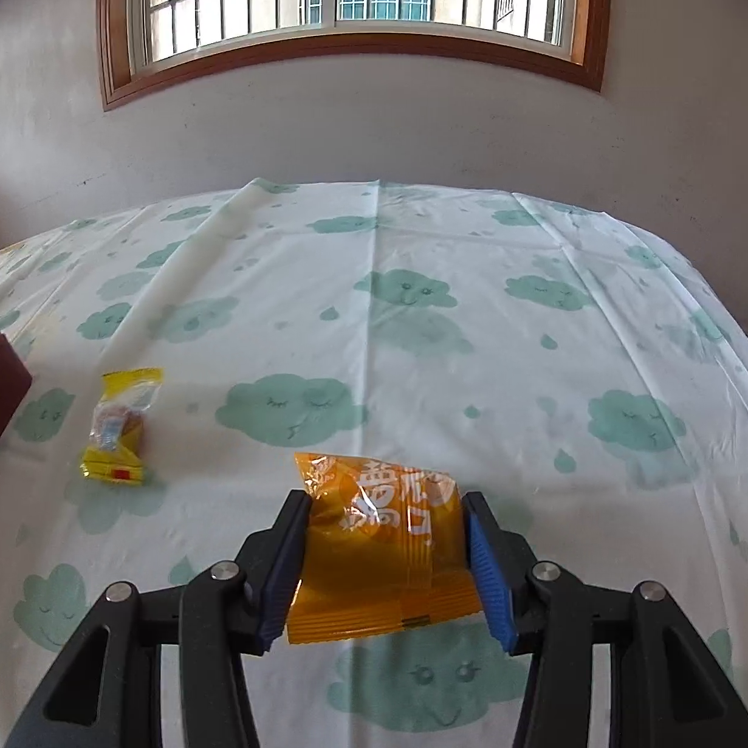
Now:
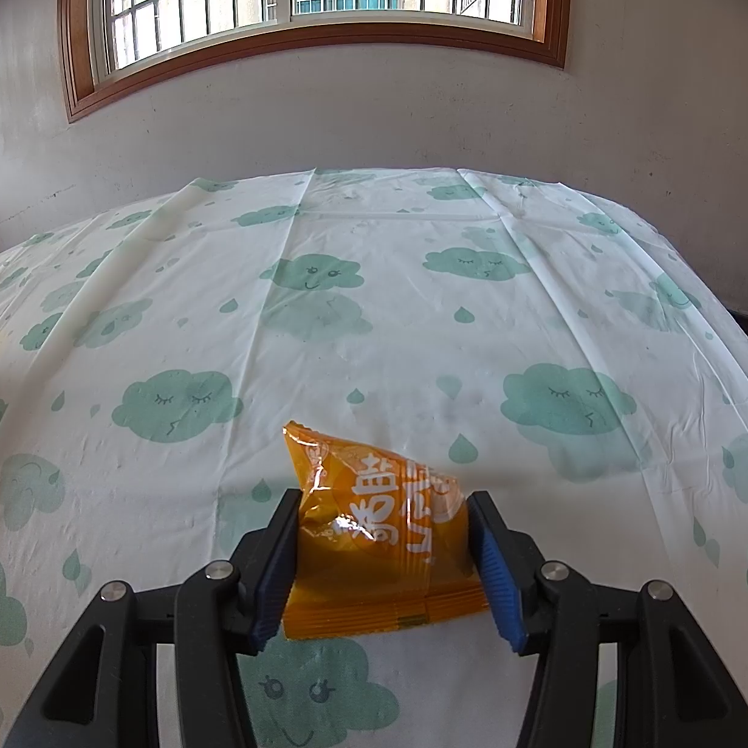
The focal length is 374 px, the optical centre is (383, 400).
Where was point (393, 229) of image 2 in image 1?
[471, 252]
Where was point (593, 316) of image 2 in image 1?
[648, 348]
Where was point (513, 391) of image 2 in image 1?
[596, 412]
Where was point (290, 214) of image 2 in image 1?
[369, 226]
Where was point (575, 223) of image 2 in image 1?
[624, 256]
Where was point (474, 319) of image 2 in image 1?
[557, 346]
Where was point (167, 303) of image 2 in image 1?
[258, 304]
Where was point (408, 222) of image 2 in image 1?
[483, 246]
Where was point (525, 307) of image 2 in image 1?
[595, 338]
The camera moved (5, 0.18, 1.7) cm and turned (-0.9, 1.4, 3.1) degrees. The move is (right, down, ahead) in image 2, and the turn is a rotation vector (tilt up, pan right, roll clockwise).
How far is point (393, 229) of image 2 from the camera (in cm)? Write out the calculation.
In image 1: (471, 252)
Lens distortion: too large to triangulate
Depth ≈ 26.5 cm
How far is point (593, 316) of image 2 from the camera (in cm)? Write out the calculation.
In image 1: (648, 348)
Lens distortion: too large to triangulate
Depth ≈ 20.2 cm
